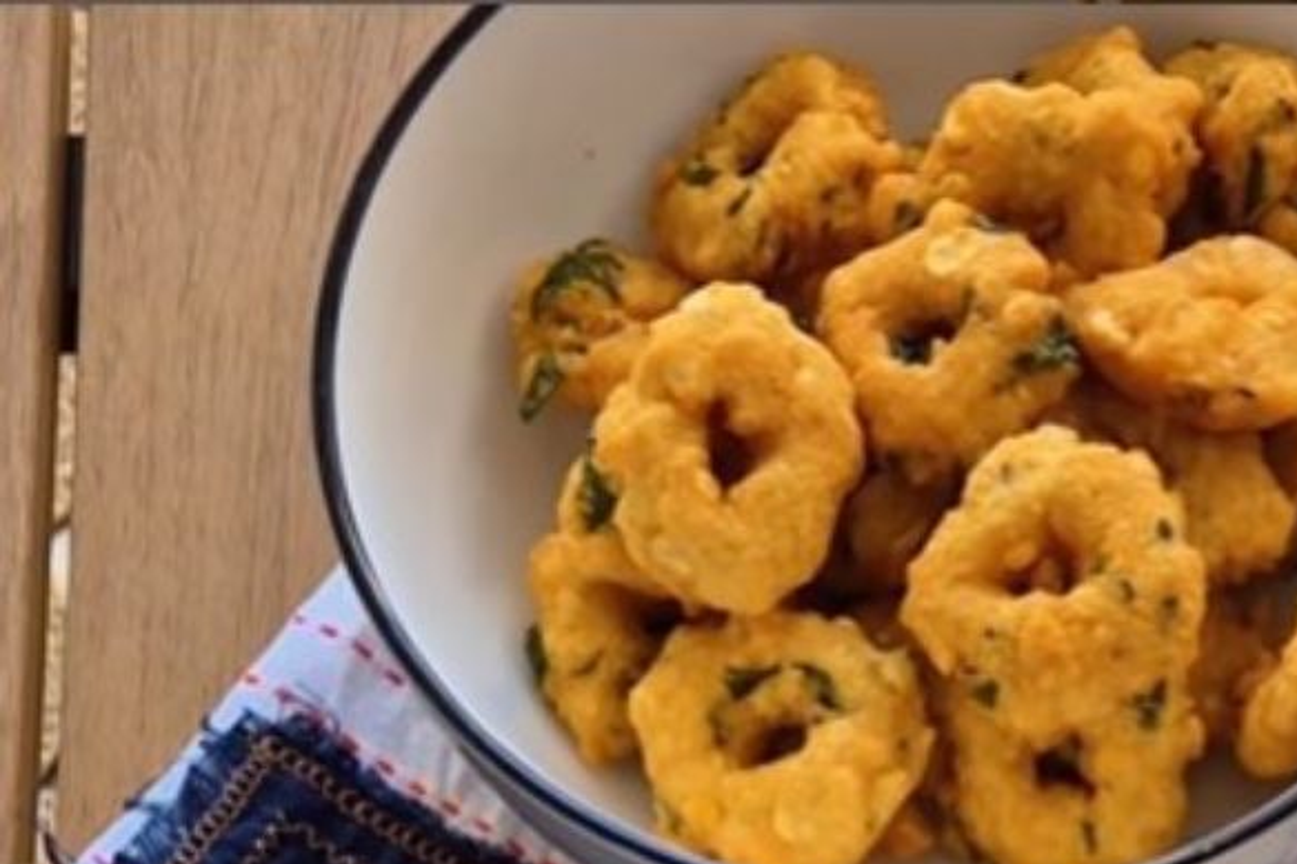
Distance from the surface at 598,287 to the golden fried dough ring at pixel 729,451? 5.5 centimeters
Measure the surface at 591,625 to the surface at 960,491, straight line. 6.7 centimeters
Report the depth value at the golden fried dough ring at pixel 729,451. 87.4 centimeters
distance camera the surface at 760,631 87.1 centimeters
